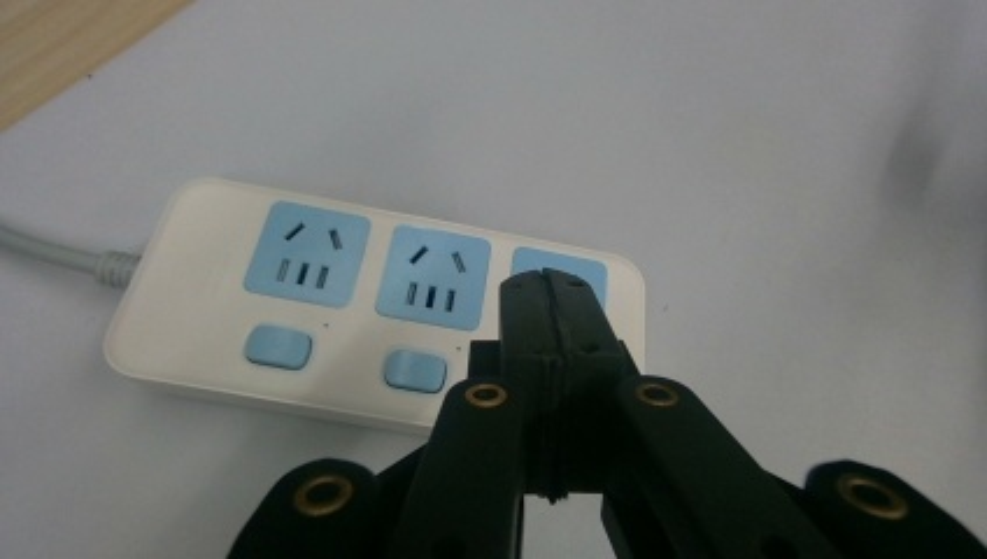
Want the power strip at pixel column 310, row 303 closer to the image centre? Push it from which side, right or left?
left

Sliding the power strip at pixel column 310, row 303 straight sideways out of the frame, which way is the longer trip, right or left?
right

